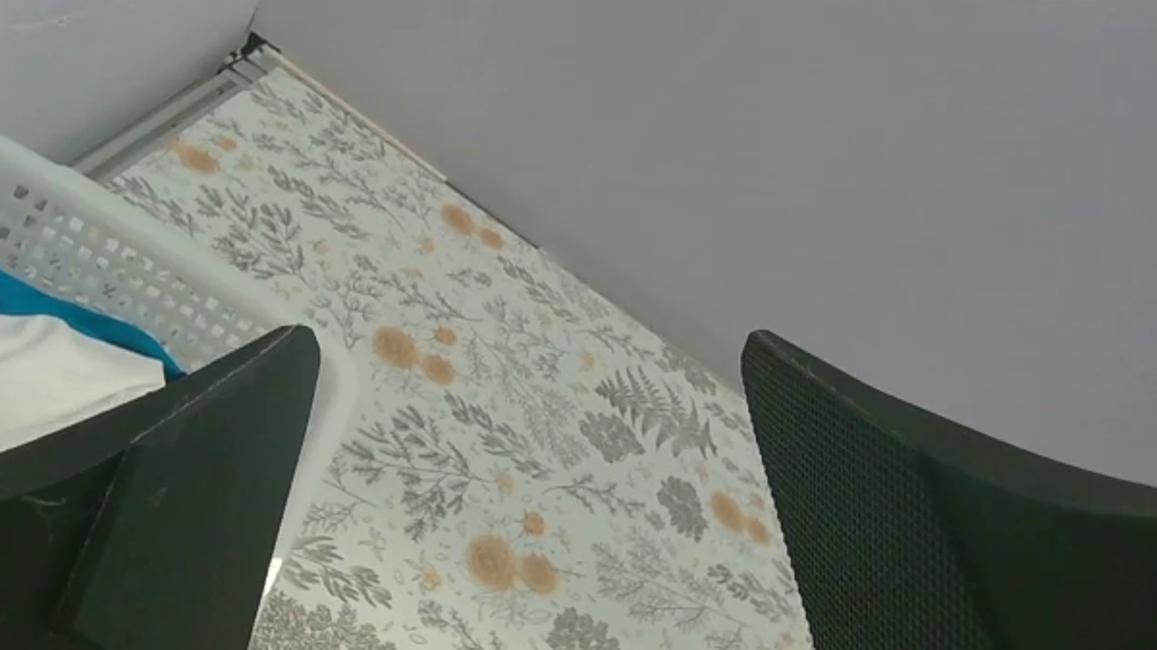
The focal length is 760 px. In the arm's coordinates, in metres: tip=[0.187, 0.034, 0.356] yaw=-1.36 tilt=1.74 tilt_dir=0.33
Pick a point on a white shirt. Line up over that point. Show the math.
White shirt: pixel (16, 375)
Going straight down, the gripper lands: below the image
Error right in the image ≈ -0.103 m
Error up in the image ≈ 0.114 m
Image right, in the arm's axes = (cos(yaw), sin(yaw)) = (cos(-1.36), sin(-1.36)) = (0.209, -0.978)
Image up, in the arm's axes = (-sin(yaw), cos(yaw)) = (0.978, 0.209)
Move = error right × image right + error up × image up = -0.103 × (0.209, -0.978) + 0.114 × (0.978, 0.209) = (0.090, 0.125) m
Target = tip + move = (0.187, 0.034) + (0.090, 0.125) = (0.277, 0.159) m
Distance to move = √(0.090² + 0.125²) = 0.154 m
Lined up to begin with (within 0.02 m)? 0.154 ≥ 0.02, so no
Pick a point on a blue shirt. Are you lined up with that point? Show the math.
Blue shirt: pixel (6, 292)
Going straight down, the gripper lands: below the image
Error right in the image ≈ -0.137 m
Error up in the image ≈ 0.192 m
Image right, in the arm's axes = (cos(yaw), sin(yaw)) = (cos(-1.36), sin(-1.36)) = (0.209, -0.978)
Image up, in the arm's axes = (-sin(yaw), cos(yaw)) = (0.978, 0.209)
Move = error right × image right + error up × image up = -0.137 × (0.209, -0.978) + 0.192 × (0.978, 0.209) = (0.159, 0.174) m
Target = tip + move = (0.187, 0.034) + (0.159, 0.174) = (0.346, 0.208) m
Distance to move = √(0.159² + 0.174²) = 0.236 m
Lined up (within 0.02 m)? 0.236 ≥ 0.02, so no
